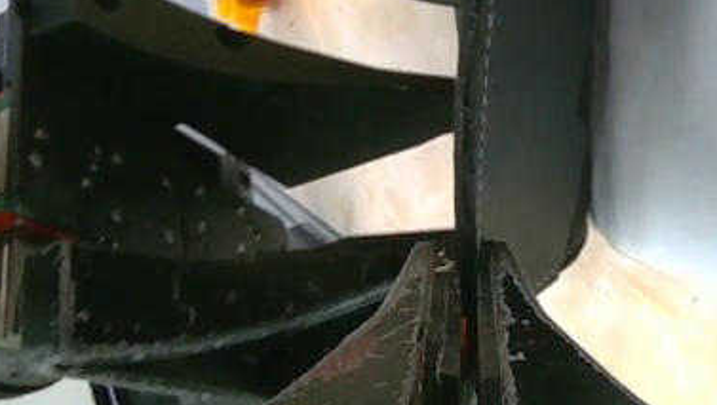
Report the depth value at the spot at (291, 358). Answer in a sentence.
Answer:
The spot at (291, 358) sits 8.4 in from the camera.
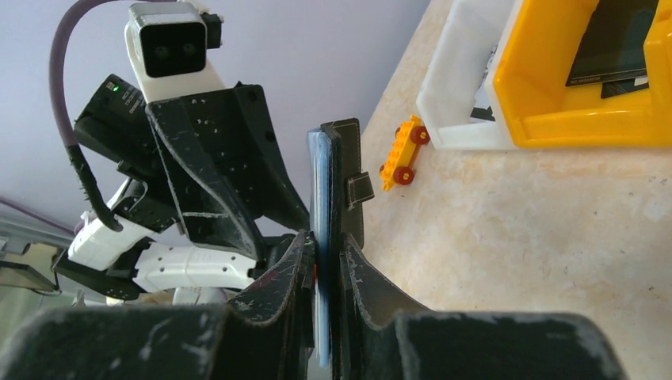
Report the depth value at the spot at (19, 123). Answer in a sentence.
Answer:
The spot at (19, 123) sits 24.7 in from the camera.
